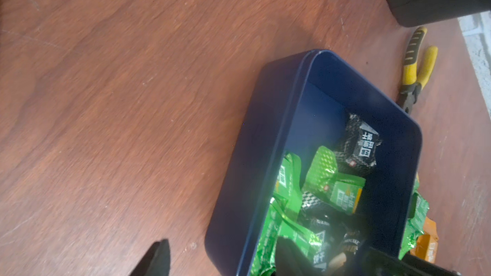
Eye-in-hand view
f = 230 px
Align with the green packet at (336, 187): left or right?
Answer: right
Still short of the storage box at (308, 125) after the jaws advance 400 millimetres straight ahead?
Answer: no
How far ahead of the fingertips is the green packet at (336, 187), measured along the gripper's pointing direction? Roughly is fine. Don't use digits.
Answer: one hundred sixteen millimetres
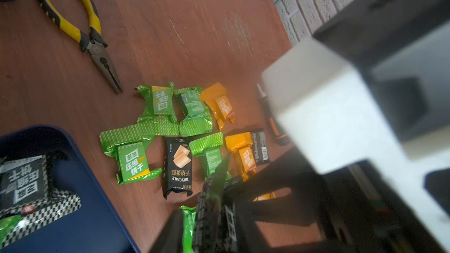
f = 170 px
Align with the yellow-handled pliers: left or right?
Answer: left
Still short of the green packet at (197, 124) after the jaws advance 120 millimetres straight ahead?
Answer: yes
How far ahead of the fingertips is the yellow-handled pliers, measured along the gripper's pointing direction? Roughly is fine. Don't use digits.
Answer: one hundred ninety-two millimetres
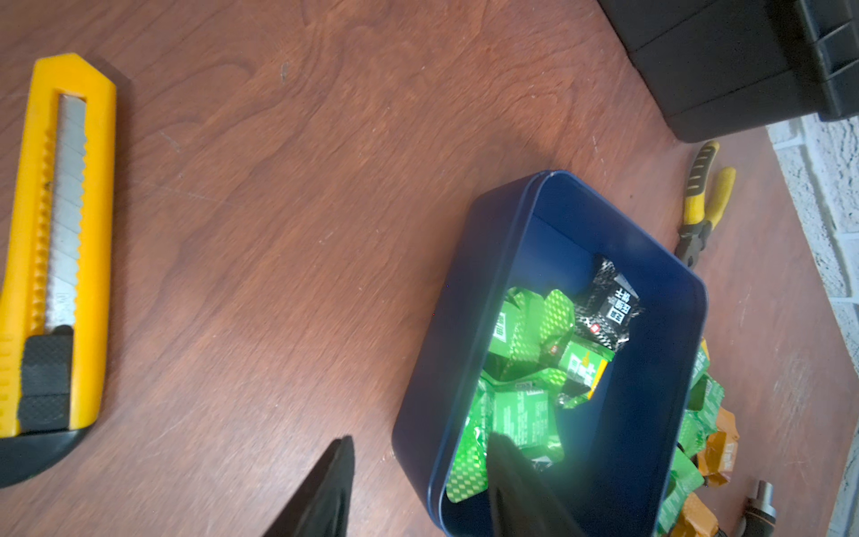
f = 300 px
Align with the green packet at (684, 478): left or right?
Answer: right
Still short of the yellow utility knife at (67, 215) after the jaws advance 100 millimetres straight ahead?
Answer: no
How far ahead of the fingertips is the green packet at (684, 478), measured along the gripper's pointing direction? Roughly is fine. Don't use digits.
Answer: one hundred nineteen millimetres
